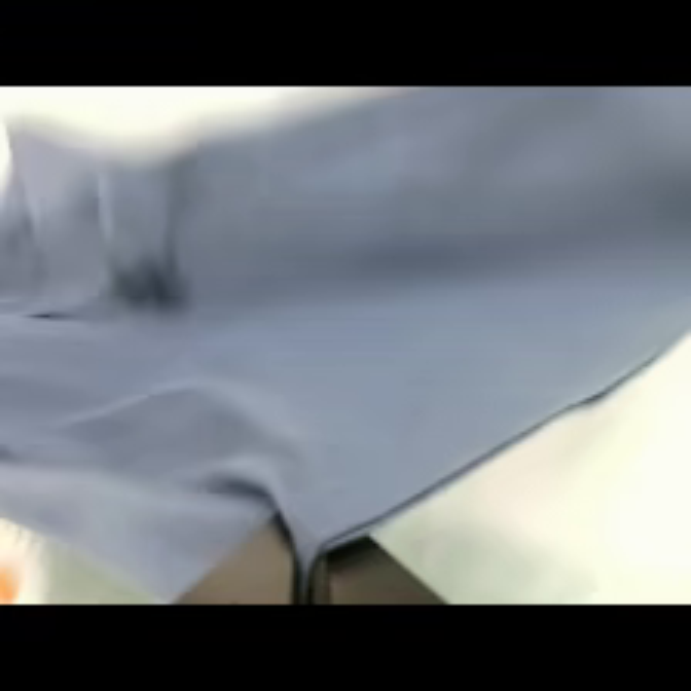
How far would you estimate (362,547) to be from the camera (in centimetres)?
15.8

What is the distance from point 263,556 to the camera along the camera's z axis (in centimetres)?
15.2

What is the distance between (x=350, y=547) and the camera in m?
0.158

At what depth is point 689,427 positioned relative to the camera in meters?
0.363

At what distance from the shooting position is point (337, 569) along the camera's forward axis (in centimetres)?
15.0
